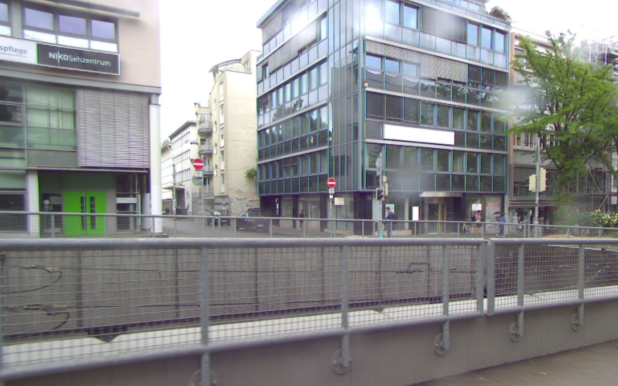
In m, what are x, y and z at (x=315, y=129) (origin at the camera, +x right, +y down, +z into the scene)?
(0.53, -4.47, 32.70)

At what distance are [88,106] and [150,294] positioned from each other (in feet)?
45.1

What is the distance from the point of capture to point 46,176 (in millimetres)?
21052

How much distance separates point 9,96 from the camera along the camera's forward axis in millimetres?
19295

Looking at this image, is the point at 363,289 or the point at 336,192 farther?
the point at 336,192

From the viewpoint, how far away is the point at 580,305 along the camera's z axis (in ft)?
15.2

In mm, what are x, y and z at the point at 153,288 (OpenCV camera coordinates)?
(-3562, 2106, 10107)

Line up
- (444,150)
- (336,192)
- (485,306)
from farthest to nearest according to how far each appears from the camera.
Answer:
(444,150)
(336,192)
(485,306)

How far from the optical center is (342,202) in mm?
33590

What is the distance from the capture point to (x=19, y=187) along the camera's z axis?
63.5 feet

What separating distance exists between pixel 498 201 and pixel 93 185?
2906cm

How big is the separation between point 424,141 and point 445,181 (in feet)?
11.6

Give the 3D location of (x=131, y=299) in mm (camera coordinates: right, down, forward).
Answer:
(-3968, 2300, 9868)

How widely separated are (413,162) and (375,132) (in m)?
3.92

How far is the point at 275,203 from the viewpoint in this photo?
40.0m

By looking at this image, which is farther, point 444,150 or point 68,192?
point 444,150

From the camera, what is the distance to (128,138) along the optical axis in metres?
21.4

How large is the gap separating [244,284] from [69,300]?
389 centimetres

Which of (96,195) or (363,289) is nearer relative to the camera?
(363,289)

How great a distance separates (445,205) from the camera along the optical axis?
1309 inches

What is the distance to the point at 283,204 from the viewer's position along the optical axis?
40195 millimetres

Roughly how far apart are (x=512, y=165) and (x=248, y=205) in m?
31.4

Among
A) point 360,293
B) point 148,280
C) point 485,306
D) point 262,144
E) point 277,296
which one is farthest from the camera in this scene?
point 262,144
